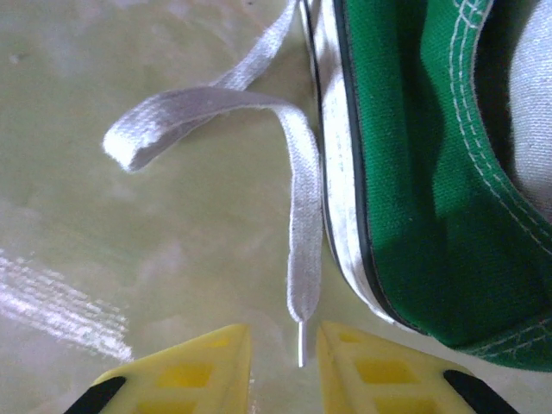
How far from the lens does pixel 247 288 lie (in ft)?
0.38

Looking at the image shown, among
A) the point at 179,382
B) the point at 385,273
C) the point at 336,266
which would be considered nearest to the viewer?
the point at 179,382

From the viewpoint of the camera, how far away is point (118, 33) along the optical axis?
0.10m

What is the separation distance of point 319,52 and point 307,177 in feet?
0.13

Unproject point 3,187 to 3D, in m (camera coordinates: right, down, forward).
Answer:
(-0.081, -0.006, 0.098)

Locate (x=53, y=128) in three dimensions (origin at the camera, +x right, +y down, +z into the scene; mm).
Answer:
(-68, -24, 100)

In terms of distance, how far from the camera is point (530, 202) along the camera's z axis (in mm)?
82

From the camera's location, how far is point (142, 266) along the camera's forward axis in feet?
0.35

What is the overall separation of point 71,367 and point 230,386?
7.1 centimetres

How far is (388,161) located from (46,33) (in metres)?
0.11

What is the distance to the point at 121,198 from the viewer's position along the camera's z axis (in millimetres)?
105

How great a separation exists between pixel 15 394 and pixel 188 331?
0.05m

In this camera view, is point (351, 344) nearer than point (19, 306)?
Yes

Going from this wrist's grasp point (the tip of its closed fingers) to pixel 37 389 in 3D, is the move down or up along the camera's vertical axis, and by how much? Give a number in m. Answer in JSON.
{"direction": "down", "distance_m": 0.019}

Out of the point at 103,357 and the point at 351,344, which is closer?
the point at 351,344

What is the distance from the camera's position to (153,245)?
0.11 meters

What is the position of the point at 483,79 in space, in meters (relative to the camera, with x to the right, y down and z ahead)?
(0.056, -0.035, 0.091)

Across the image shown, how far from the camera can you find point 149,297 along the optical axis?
0.11m

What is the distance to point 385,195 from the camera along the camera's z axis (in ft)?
0.30

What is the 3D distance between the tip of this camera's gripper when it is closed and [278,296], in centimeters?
2.5

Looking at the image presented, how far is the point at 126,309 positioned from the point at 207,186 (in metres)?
0.05

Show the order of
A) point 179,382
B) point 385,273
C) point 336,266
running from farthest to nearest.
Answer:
point 336,266, point 385,273, point 179,382

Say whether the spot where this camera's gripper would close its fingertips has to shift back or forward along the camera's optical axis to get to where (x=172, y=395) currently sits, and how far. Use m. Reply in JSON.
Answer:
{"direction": "back", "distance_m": 0.034}

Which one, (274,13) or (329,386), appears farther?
(274,13)

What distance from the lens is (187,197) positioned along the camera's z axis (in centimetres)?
11.0

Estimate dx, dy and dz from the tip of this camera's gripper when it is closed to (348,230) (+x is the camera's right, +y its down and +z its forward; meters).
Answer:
(0.019, -0.030, 0.008)
